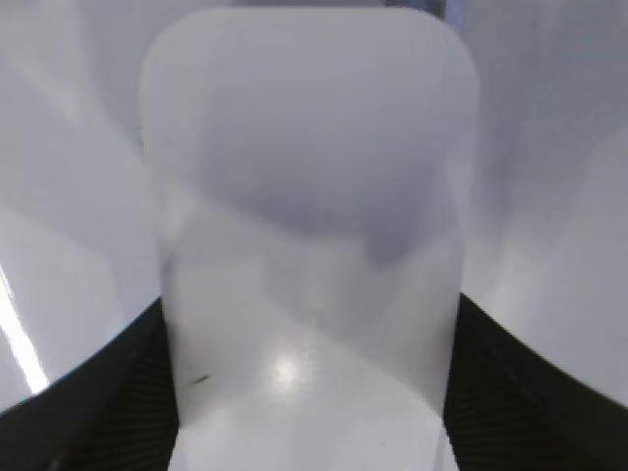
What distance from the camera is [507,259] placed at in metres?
0.169

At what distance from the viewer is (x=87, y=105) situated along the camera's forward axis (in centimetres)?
13.1

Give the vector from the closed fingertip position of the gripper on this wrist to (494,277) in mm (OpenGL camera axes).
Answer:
(64, 4, -51)

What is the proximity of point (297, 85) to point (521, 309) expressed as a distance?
136 millimetres

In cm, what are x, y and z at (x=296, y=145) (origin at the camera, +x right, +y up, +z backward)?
(-0.4, 1.3, -8.7)

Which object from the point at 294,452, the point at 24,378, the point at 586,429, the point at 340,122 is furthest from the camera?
the point at 24,378

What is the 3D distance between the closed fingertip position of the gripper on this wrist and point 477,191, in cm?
7.2

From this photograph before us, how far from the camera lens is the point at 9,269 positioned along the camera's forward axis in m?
0.150

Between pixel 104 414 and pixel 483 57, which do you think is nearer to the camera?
pixel 104 414

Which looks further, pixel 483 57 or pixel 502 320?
pixel 502 320

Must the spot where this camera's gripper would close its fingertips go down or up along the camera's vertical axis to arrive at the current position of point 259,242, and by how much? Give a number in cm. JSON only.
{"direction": "up", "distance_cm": 2.1}

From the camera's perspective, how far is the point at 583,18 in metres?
0.133

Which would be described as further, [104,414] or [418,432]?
[418,432]

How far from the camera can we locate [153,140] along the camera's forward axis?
86mm

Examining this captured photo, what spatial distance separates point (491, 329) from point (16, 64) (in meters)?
0.131

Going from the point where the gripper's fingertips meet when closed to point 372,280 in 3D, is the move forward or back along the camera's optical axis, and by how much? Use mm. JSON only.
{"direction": "back", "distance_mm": 25}

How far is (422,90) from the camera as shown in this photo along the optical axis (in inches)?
3.39

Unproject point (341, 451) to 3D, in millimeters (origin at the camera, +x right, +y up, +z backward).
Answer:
(6, -54, -111)

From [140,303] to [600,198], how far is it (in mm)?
157

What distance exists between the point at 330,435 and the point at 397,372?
0.071ft

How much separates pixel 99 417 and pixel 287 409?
0.047m

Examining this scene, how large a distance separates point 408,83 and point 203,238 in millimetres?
47

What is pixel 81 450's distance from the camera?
0.062 metres

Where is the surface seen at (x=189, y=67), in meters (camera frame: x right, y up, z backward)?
(-0.022, 0.026, -0.083)

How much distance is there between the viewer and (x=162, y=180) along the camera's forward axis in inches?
3.49

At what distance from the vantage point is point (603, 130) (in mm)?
150

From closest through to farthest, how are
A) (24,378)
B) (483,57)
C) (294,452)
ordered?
1. (294,452)
2. (483,57)
3. (24,378)
